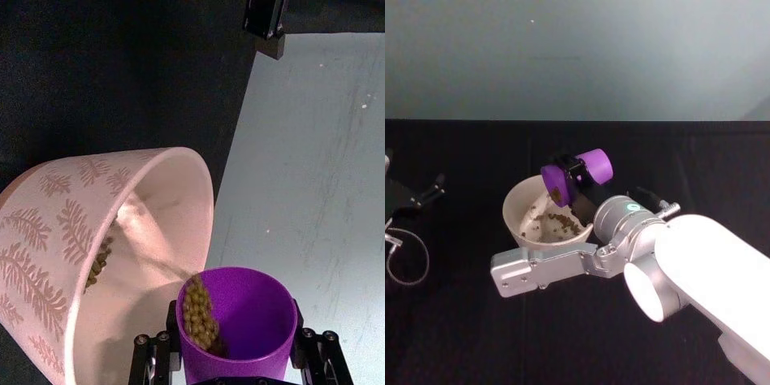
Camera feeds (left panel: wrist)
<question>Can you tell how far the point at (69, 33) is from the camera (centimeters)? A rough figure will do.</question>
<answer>18 centimeters</answer>
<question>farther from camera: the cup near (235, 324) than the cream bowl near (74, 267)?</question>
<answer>Yes</answer>
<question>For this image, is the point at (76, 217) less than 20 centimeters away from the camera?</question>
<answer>Yes</answer>
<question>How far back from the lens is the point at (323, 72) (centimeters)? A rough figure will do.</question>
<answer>73 centimeters</answer>
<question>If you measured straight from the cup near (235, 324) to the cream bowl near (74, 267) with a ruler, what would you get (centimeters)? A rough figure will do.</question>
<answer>9 centimeters</answer>
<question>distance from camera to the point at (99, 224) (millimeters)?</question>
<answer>116 millimeters</answer>
